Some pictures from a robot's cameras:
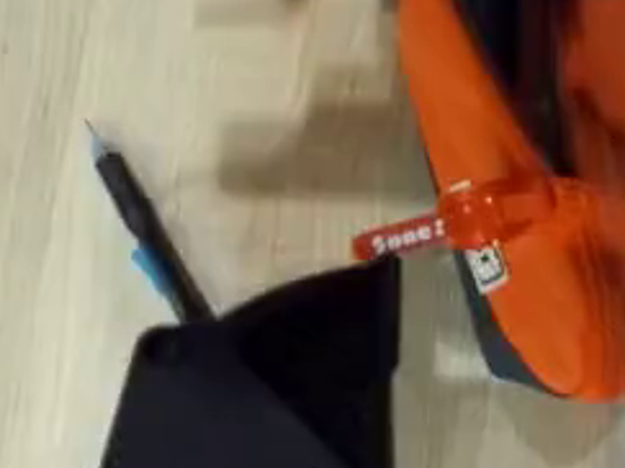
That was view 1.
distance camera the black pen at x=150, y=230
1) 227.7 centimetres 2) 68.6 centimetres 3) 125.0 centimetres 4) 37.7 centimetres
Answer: 4
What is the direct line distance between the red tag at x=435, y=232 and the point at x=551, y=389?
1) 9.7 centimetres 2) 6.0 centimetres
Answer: 1
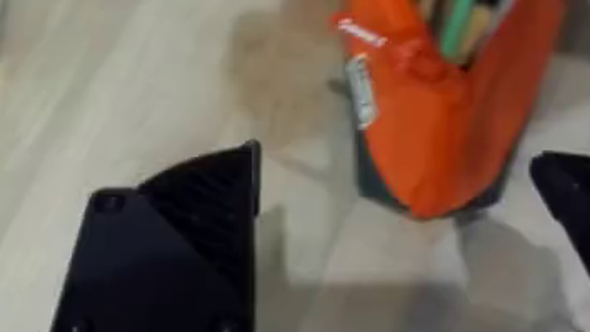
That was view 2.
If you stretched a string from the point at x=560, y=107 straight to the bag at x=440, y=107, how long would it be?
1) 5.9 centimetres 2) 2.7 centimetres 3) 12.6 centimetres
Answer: 3
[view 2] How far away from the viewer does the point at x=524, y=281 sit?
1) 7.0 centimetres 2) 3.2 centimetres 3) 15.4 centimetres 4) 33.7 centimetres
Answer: 4
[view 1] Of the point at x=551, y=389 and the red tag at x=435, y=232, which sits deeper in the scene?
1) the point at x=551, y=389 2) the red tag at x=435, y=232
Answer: 1
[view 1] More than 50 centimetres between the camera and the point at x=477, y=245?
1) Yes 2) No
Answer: 2
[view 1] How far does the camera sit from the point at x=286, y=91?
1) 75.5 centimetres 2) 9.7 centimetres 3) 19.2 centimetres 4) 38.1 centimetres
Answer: 4
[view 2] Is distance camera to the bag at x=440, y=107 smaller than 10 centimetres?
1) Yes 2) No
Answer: 2
